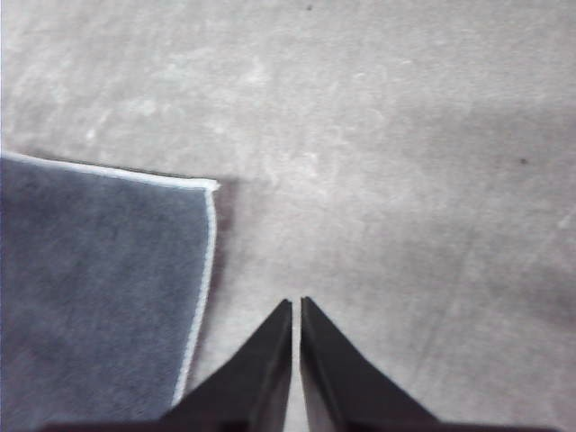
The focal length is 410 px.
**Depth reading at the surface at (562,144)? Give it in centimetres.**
19.1 centimetres

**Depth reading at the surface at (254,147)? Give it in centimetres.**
25.7 centimetres

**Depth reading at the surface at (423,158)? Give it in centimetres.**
21.4 centimetres

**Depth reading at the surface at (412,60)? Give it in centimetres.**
23.5 centimetres

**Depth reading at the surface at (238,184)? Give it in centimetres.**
25.2 centimetres

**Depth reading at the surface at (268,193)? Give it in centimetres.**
24.1 centimetres

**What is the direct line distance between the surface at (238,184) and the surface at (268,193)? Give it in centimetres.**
2.3 centimetres

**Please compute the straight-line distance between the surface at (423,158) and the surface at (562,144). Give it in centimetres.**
6.2 centimetres

